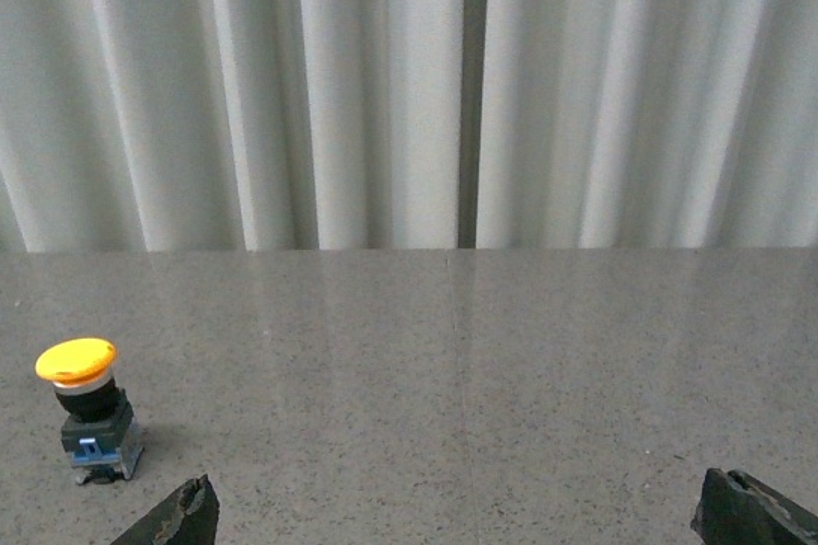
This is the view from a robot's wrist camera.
gripper to the yellow button: go left or go right?

left

Does the TCP fall short of the yellow button after 33 cm along its heading? Reply YES or NO.

NO

